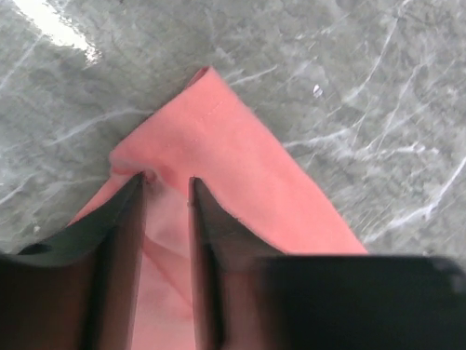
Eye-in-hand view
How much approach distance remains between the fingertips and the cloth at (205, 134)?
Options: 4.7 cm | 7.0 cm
4.7 cm
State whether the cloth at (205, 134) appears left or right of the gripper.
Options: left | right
right
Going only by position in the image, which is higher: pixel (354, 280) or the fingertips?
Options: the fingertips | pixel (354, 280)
the fingertips
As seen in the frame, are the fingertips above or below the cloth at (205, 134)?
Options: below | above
below
